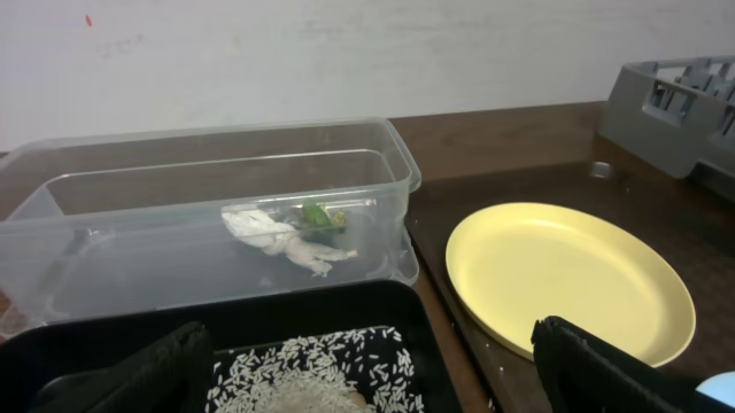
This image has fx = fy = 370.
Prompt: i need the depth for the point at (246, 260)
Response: Around 27.5 cm.

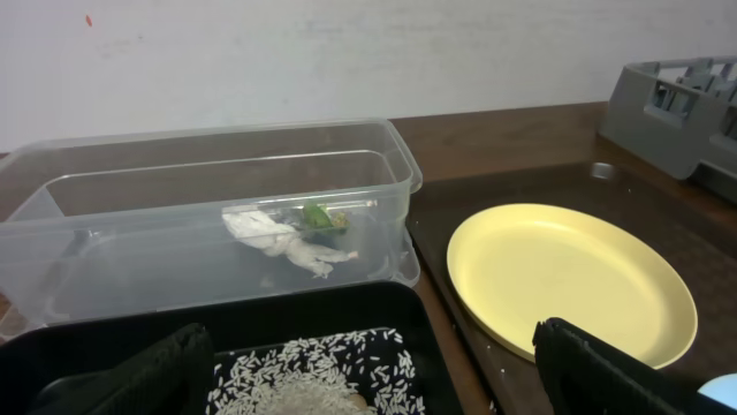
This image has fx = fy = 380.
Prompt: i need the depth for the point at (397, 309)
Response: Around 27.2 cm.

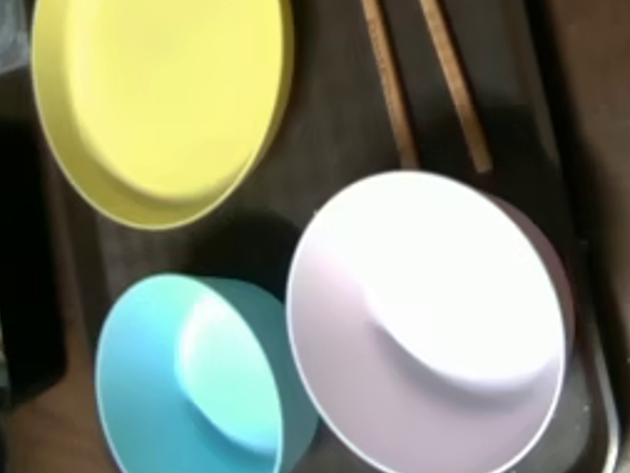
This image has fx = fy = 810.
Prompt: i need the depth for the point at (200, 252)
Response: Around 43.6 cm.

